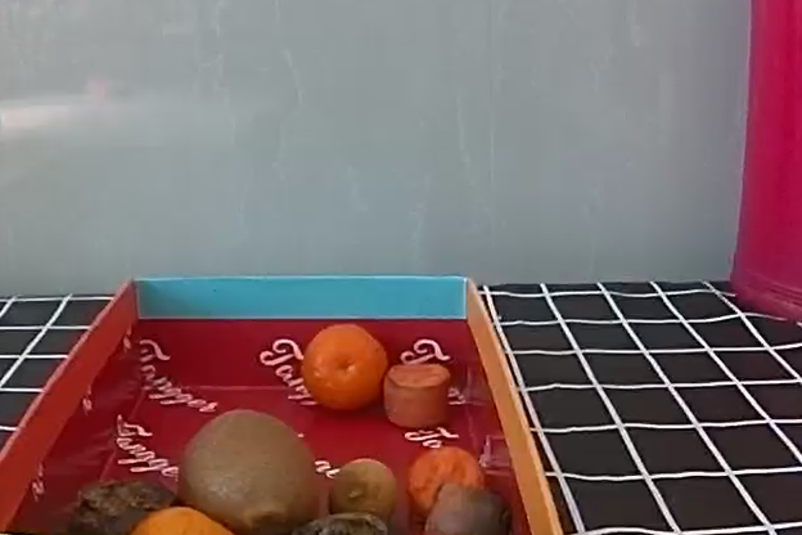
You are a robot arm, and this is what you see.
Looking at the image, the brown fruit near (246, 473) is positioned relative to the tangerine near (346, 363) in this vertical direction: down.
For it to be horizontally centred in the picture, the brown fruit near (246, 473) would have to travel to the right.
